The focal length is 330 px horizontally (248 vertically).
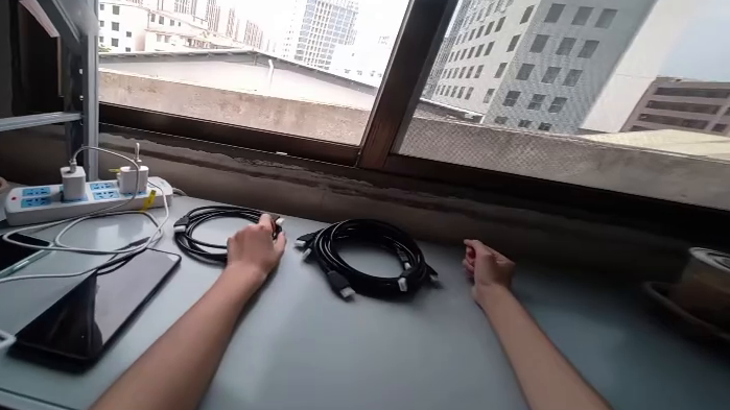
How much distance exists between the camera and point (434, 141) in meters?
2.233

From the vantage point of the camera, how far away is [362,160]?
61.2 cm

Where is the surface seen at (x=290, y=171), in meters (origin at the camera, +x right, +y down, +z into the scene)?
(-0.136, -0.080, 0.608)

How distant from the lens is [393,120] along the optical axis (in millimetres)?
571

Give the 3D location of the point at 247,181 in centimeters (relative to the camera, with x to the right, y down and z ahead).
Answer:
(-22.1, -5.3, 60.6)

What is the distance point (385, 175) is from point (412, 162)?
2.30 inches

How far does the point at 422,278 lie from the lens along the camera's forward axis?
0.509 meters

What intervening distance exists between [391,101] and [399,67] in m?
0.073

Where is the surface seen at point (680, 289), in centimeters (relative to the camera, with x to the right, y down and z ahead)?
(40.0, 13.1, 59.7)

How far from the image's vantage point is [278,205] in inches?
24.20

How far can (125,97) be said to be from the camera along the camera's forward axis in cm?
185.6

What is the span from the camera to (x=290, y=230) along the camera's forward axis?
1.745ft

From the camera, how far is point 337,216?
62.3 centimetres

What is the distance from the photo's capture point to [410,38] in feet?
1.601
